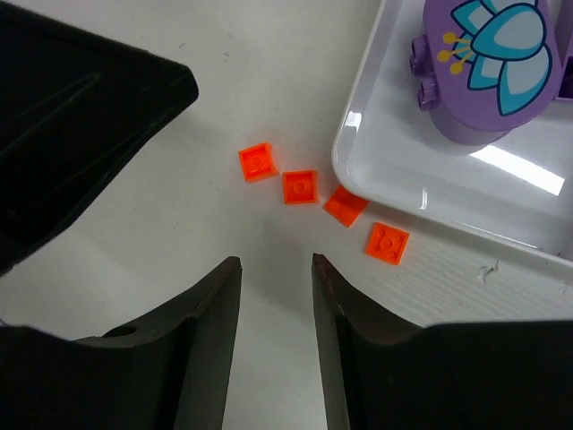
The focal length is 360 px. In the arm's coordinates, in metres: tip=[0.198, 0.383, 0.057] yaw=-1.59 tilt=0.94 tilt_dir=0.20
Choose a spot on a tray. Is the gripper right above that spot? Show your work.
Tray: pixel (504, 192)
Spot straight below the gripper: (296, 257)
Gap right in the picture ≈ 0.094 m
Gap up in the picture ≈ 0.029 m
Picture right, in the arm's axes = (cos(yaw), sin(yaw)) = (cos(-1.59), sin(-1.59)) = (-0.019, -1.000)
Picture up, in the arm's axes = (-sin(yaw), cos(yaw)) = (1.000, -0.019)
Move = gap right × picture right + gap up × picture up = 0.094 × (-0.019, -1.000) + 0.029 × (1.000, -0.019) = (0.027, -0.095) m
Goal = tip + move = (0.198, 0.383) + (0.027, -0.095) = (0.225, 0.288) m
Distance to move = √(0.027² + (-0.095)²) = 0.099 m
Lined up (within 0.02 m)? 0.099 ≥ 0.02, so no
